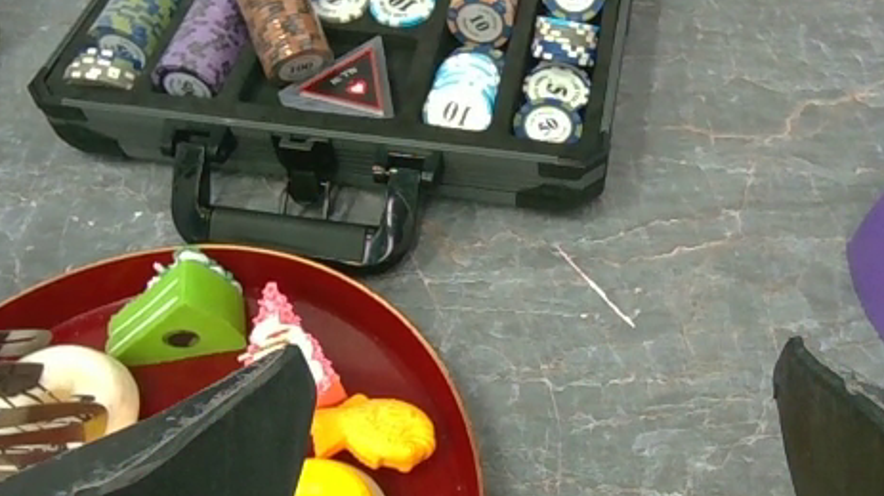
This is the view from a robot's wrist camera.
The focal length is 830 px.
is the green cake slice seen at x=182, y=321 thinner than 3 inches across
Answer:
Yes.
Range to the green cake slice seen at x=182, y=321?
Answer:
40.2 centimetres.
